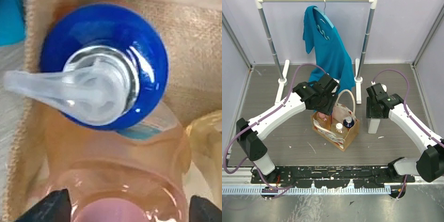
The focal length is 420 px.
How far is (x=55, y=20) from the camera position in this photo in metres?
0.191

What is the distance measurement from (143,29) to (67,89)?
0.054 m

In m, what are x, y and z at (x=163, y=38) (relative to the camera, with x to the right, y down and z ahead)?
(0.039, -0.052, 0.309)

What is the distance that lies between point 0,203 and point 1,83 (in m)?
0.102

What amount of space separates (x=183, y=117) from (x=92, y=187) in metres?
0.177

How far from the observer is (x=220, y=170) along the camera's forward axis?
232 millimetres

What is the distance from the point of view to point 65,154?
175mm

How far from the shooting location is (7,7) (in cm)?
30.0

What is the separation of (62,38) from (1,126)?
174 millimetres

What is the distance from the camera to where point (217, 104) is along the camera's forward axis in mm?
321

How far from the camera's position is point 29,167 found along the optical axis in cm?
18.8

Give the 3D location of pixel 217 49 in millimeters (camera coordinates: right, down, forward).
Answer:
(78, -45, 310)

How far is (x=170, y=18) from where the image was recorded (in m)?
0.305

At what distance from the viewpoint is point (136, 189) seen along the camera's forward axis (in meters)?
0.163

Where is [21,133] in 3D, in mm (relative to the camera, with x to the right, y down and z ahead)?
(-37, 10, 177)

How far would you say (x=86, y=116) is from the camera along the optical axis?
140mm
